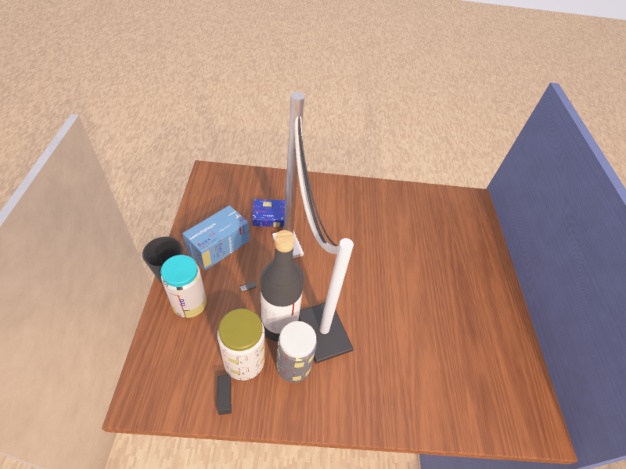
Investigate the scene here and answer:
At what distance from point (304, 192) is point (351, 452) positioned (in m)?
1.217

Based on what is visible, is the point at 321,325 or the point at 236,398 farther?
the point at 321,325

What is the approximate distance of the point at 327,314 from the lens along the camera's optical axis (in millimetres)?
762

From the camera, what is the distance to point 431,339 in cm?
85.7

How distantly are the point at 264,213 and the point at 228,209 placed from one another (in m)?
0.102

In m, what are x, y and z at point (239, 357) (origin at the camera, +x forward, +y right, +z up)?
(0.673, -0.124, -0.208)

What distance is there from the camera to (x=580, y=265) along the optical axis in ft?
2.533

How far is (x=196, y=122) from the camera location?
8.830 ft

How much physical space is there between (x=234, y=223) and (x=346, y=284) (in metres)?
0.294

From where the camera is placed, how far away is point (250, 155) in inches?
99.77

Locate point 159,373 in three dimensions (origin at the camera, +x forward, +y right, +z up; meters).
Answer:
(0.762, -0.294, -0.266)

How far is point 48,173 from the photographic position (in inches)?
37.36

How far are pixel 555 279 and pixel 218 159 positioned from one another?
6.737ft

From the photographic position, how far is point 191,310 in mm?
812

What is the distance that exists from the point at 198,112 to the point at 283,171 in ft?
6.180

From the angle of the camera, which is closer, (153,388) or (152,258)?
(153,388)

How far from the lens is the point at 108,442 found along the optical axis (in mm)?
1426

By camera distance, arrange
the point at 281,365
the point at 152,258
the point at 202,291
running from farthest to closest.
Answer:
the point at 152,258 > the point at 202,291 > the point at 281,365

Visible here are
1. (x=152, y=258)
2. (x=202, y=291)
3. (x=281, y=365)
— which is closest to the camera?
(x=281, y=365)

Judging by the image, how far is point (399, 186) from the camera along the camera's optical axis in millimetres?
1149

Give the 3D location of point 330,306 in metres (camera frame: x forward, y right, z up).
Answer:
(0.736, 0.033, -0.134)

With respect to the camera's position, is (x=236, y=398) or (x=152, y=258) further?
(x=152, y=258)

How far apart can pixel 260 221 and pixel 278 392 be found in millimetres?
413
